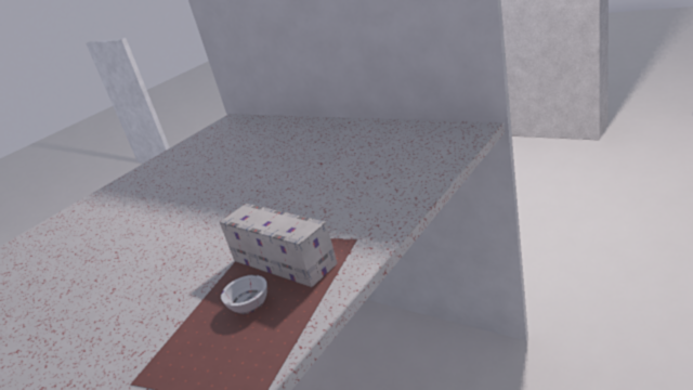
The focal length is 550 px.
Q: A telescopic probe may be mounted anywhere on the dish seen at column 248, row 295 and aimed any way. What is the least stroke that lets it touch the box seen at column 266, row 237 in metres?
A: Approx. 0.041 m.
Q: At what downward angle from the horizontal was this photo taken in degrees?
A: Approx. 27 deg.
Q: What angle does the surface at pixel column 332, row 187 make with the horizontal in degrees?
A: Approx. 0 deg.
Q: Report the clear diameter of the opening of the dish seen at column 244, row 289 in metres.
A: Approx. 0.068 m.
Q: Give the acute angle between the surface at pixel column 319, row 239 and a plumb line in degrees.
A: Approx. 0 deg.
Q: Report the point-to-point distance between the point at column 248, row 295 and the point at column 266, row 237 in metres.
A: Approx. 0.104 m.
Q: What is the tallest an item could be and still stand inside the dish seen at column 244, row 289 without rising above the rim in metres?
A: Approx. 0.026 m.
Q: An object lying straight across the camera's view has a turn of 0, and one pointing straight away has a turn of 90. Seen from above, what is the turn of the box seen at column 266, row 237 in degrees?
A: Approx. 38 deg.
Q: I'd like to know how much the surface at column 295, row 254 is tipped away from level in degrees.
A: Approx. 90 deg.
